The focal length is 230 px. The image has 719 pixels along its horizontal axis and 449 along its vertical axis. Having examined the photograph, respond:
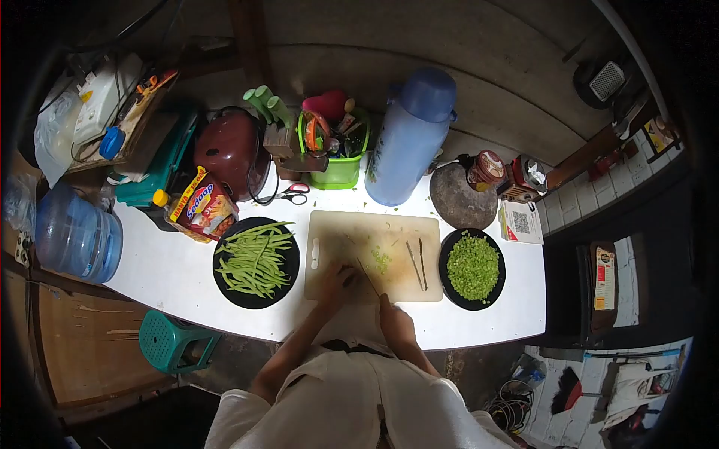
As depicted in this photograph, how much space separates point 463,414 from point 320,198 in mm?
563

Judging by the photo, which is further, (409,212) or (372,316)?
(409,212)

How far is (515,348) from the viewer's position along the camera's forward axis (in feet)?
4.308

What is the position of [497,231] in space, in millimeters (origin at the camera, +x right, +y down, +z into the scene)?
(447, -23, 631)

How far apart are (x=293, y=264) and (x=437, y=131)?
423mm

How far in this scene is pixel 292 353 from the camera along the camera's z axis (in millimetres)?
390

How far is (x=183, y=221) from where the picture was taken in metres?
0.389

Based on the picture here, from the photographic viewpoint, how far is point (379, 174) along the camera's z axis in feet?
1.708

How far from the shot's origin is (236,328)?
491 millimetres

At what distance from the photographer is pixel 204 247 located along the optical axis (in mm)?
527

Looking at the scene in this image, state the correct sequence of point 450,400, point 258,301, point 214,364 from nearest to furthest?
1. point 450,400
2. point 258,301
3. point 214,364

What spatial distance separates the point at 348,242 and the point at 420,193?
25.7 centimetres

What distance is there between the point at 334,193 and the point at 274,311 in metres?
0.340

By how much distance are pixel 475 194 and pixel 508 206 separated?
205 millimetres

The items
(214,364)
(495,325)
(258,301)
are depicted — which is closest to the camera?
(258,301)

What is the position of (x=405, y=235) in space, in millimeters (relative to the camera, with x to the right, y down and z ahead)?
(127, -9, 587)

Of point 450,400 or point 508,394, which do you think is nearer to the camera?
point 450,400

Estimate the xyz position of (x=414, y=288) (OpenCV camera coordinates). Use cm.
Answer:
(14.3, 12.4, 54.9)

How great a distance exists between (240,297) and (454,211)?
1.940 ft

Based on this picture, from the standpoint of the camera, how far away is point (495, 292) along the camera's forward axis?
552mm

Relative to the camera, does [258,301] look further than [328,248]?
No

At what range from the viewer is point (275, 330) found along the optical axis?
0.499m

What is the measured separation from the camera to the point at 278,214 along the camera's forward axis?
585mm
